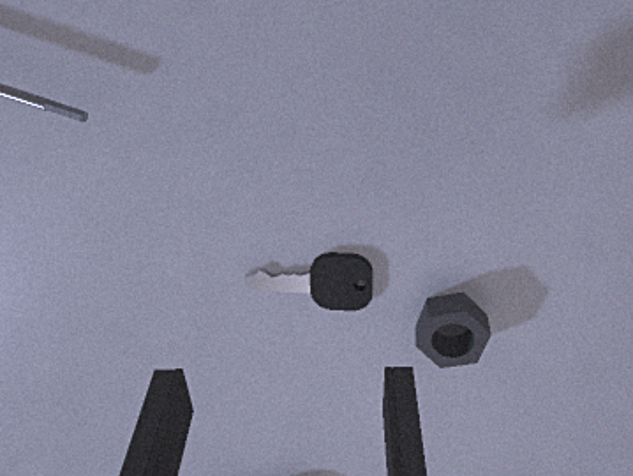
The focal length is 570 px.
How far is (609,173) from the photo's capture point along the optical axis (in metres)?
0.145

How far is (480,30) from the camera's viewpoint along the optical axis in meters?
0.133

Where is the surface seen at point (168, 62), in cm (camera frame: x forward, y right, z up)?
(14.9, -3.8, 4.5)

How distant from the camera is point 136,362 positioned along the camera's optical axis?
0.202 m

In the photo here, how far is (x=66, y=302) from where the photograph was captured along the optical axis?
19.3 centimetres

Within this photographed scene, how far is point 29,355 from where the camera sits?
0.680 feet

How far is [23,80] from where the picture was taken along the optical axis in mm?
157

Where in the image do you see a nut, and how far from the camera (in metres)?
[455,344], 0.173 metres

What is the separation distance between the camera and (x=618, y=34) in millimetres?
129

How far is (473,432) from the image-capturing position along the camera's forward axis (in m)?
0.195

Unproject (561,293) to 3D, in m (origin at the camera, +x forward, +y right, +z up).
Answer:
(0.164, 0.072, -0.016)

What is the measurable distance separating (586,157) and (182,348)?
138 millimetres

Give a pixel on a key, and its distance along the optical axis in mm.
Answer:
(323, 281), 171 mm
